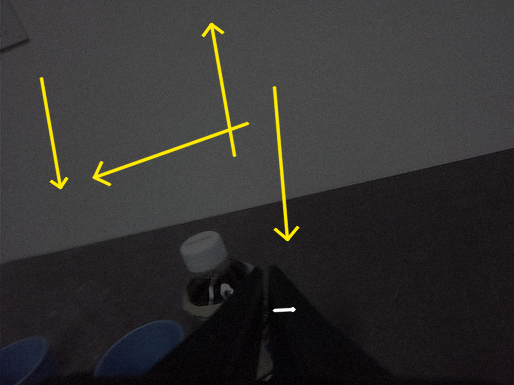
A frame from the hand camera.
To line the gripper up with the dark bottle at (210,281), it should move 3.8 cm to the left and 8.2 cm down.
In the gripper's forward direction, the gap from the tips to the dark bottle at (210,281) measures 11.5 cm.
